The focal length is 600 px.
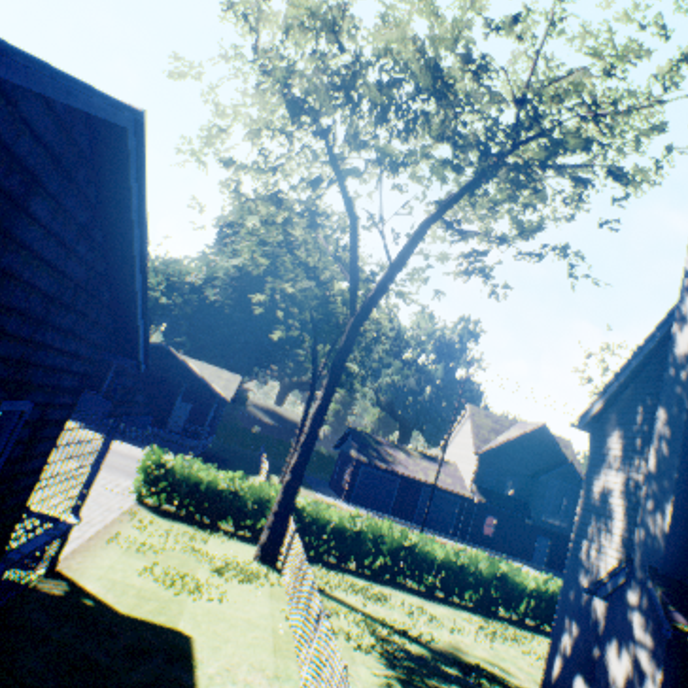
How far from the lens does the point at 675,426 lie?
1280 cm

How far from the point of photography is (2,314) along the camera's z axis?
6589mm

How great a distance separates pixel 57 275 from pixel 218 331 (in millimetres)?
60987

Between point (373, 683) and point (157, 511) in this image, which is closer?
point (373, 683)

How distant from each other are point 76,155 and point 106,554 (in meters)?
12.8

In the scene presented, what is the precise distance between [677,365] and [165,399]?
43.0m

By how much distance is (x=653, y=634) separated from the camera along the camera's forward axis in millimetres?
11909

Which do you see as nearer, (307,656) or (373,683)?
(307,656)

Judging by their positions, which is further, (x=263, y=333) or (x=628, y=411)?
(x=263, y=333)

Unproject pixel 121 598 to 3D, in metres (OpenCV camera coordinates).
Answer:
(-4.50, 5.11, 14.09)

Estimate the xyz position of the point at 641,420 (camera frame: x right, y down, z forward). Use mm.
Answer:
(7547, 1868, 15045)

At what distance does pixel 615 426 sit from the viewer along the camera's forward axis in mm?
16135

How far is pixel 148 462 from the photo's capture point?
79.7ft

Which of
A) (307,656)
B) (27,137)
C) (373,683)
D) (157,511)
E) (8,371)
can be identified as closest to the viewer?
(27,137)

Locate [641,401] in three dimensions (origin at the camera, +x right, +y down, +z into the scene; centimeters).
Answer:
(769, 142, 1525)

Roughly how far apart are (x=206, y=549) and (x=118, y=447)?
62.0 feet

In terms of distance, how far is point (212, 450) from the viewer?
56.8m

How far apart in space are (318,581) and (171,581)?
20.9 ft

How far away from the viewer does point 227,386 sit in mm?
52484

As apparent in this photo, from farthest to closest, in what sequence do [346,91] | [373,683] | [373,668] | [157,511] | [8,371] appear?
[157,511], [346,91], [373,668], [373,683], [8,371]

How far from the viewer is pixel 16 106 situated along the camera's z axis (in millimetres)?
5052

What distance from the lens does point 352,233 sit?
22344 millimetres

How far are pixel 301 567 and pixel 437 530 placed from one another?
37420 millimetres
